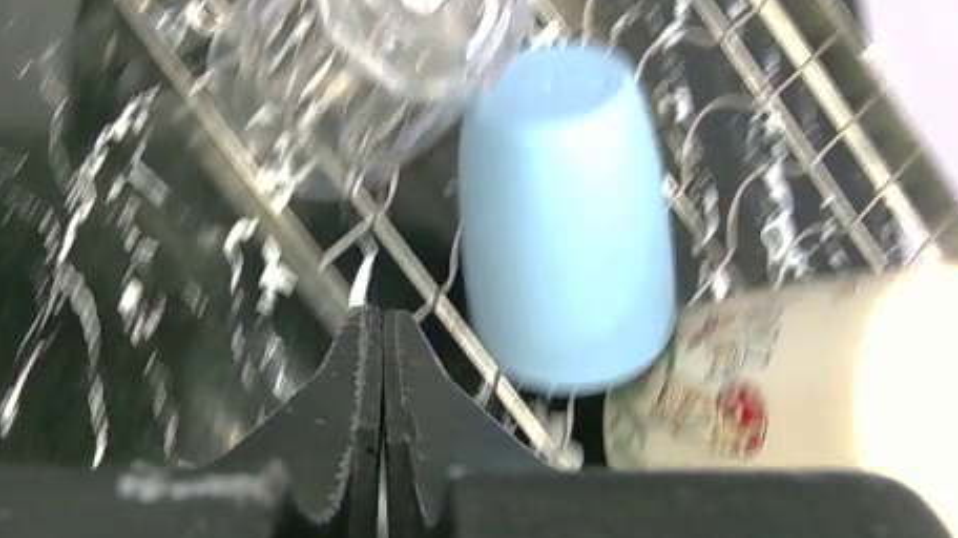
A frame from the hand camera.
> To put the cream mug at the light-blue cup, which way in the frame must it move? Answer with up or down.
up
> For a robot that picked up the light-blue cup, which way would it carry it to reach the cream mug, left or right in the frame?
right
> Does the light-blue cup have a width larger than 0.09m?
nope
